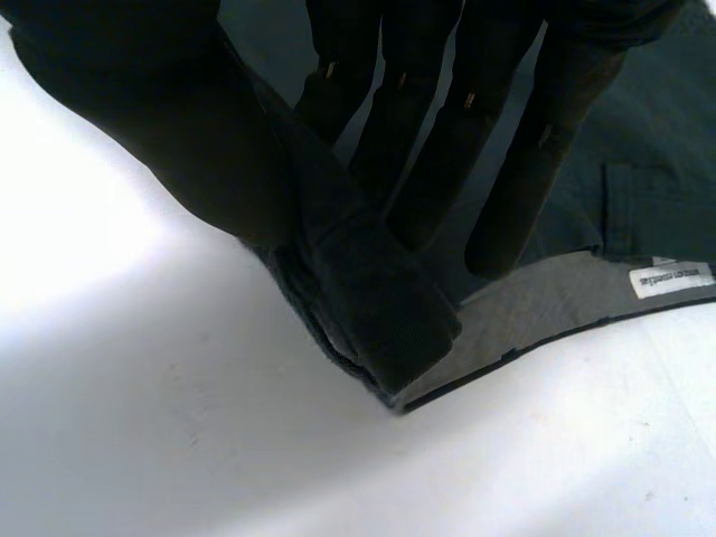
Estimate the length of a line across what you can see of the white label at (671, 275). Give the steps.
Physical size ≈ 1.7 cm
Endpoints: (669, 264), (674, 291)
Apparent size = √((674 - 669)² + (291 - 264)²) = 27 px
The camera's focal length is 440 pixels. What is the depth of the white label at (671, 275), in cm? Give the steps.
Distance from the camera = focal length × physical size / apparent size = 440 × 1.7 / 27 = 27.7 cm
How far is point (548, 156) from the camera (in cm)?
12.0
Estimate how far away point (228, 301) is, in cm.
17.5
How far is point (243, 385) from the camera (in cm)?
16.9
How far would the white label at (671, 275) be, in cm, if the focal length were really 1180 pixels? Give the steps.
Distance from the camera = focal length × physical size / apparent size = 1180 × 1.7 / 27 = 74.3 cm
